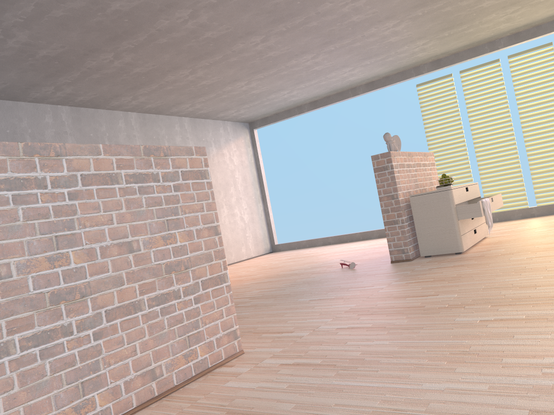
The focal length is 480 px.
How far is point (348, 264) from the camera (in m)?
4.940
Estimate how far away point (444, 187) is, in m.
4.808
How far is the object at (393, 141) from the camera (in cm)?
486.9
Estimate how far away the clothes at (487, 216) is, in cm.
445.7
